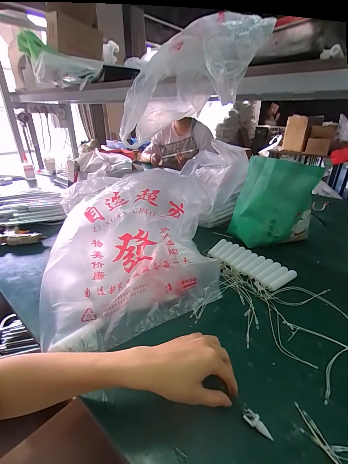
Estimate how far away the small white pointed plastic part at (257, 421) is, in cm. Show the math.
Edge pixels: (241, 407), (273, 440)
True span ≈ 5.6 cm
Span in the image = sqrt((273 - 241)^2 + (440 - 407)^2) = 46 px
Focal length ≈ 230 px
Depth = focal length * true span / span in the image = 230 * 5.6 / 46 = 28.0 cm
